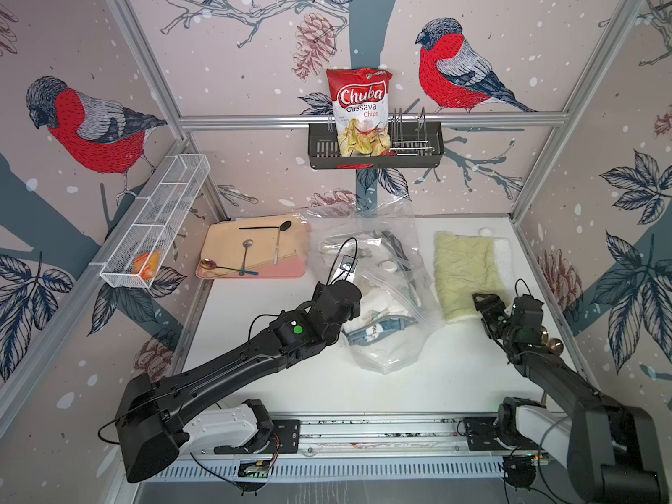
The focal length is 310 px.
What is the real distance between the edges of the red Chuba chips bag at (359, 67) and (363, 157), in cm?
23.8
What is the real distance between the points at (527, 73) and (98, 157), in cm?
112.1
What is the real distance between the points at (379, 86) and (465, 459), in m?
0.95
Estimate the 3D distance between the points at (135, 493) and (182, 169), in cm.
82.8
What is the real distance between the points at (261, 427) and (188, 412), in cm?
26.2
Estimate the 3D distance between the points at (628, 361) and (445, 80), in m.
0.91
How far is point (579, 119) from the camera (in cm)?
92.6
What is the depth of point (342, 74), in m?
0.83
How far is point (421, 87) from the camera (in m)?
0.92
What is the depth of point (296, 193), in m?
1.20
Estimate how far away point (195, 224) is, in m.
1.11
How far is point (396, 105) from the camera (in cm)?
95.6
